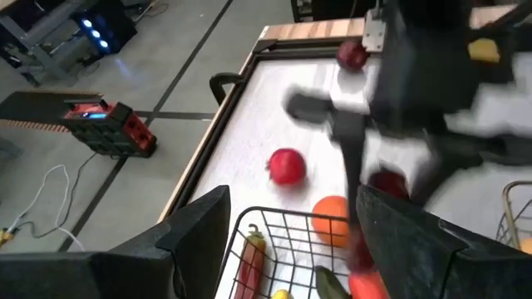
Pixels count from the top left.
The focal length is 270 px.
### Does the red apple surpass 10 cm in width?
no

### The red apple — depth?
approximately 46.0 cm

